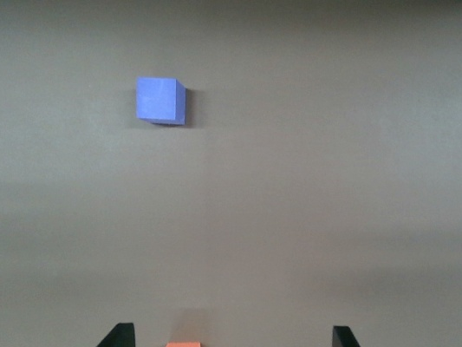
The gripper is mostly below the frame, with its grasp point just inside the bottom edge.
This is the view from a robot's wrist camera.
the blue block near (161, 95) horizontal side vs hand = left
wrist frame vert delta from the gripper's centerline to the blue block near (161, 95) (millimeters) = up: 189
